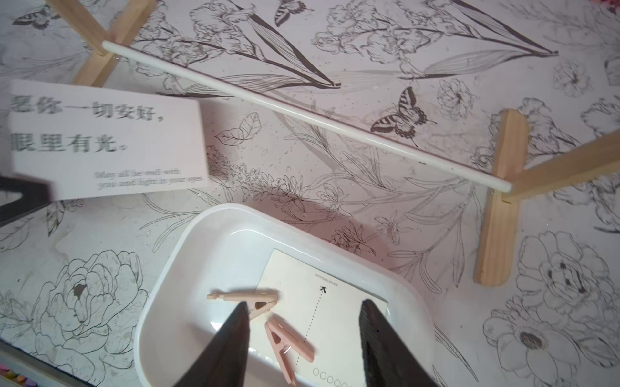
Before approaching the pinkish-tan clothespin @ (283, 336), how far must I move horizontally and vertically to be lined up?
A: right 2 centimetres / down 14 centimetres
B: left 2 centimetres / down 14 centimetres
C: left 2 centimetres / up 14 centimetres
D: right 2 centimetres / up 14 centimetres
Answer: B
how much further forward from fingertips to the pinkish-tan clothespin @ (283, 336)
A: 8 centimetres
B: 16 centimetres
Answer: A
